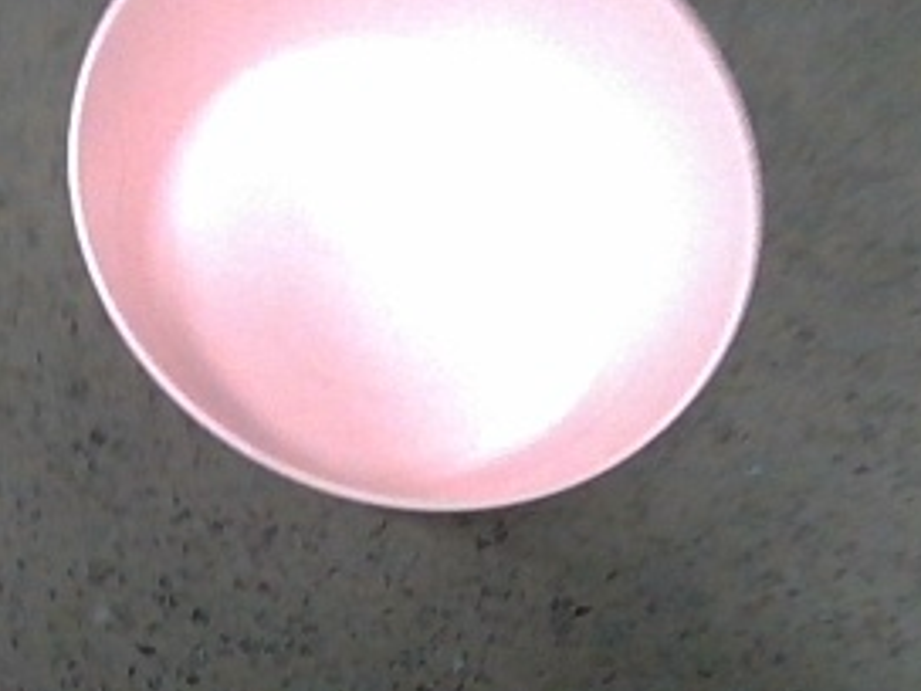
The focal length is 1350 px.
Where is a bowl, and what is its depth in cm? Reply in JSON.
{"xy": [421, 191], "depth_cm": 27.3}
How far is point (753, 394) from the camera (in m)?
0.276
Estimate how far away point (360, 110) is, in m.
0.273
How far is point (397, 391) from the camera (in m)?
0.260
